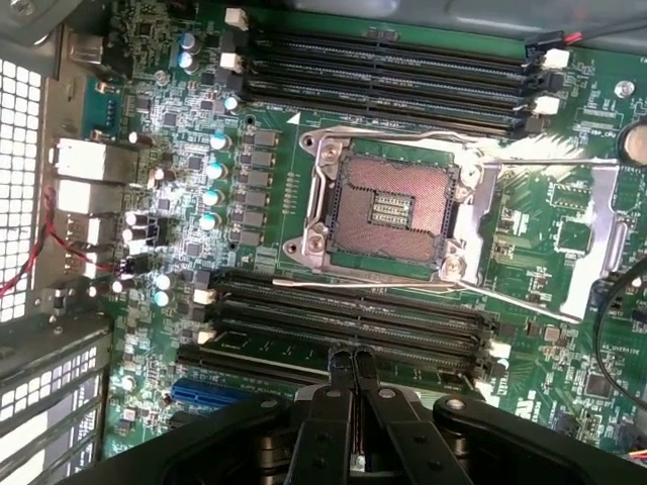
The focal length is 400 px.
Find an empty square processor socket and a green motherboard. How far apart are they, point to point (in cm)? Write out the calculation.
Empty square processor socket: at (388, 206), depth ≈ 20.2 cm
Green motherboard: at (566, 228), depth ≈ 19.6 cm
Difference across the image ≈ 8.9 cm
Depth difference = 20.2 - 19.6 = 0.6 cm
Straight-line distance = √(difference across the image² + depth difference²) = √(8.9² + 0.6²) = 8.9 cm
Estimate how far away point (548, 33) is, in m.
0.179
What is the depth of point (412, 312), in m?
0.205
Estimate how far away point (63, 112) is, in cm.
18.8
